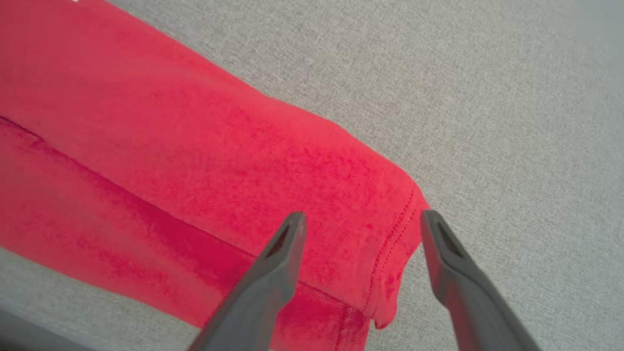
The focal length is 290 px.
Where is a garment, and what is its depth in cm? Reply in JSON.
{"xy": [150, 165], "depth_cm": 14.3}
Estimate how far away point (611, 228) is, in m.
0.26
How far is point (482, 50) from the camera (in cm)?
23.8
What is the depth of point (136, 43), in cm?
15.0
